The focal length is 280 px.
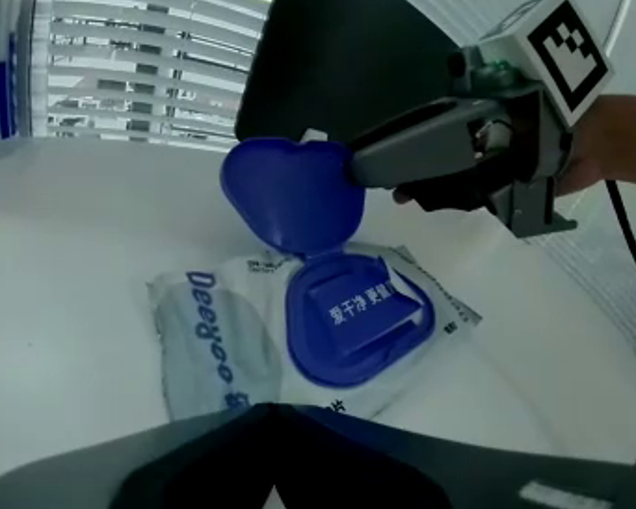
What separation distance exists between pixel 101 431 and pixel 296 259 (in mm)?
126

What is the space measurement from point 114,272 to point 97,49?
25.3 centimetres

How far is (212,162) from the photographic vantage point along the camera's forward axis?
28.5 cm

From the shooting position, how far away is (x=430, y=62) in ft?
1.145

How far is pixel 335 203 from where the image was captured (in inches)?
6.79

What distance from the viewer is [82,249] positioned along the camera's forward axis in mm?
127

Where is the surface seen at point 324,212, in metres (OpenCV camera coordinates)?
(0.004, -0.025, 0.169)

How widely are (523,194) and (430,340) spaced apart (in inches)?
4.55

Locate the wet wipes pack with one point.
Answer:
(216, 348)

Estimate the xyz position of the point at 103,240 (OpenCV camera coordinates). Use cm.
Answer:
(-12.8, -1.0, 13.9)

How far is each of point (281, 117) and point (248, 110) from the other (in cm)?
4.1

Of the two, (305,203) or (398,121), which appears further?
(398,121)

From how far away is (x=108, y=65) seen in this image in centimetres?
21.0

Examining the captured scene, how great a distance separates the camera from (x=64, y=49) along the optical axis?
0.173 m

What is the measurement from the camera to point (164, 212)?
0.185 metres

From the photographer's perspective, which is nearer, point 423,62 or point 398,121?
point 398,121

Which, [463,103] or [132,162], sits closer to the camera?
[463,103]

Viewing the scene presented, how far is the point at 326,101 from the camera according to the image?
32.2cm
